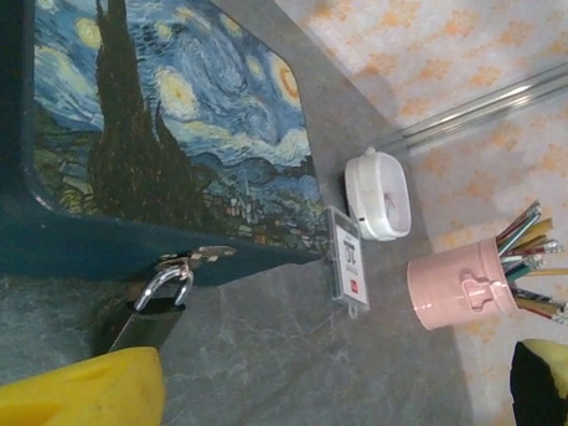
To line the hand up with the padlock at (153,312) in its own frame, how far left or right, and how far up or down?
0.08 metres left, 0.07 metres down.
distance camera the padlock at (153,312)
Around 0.21 metres.
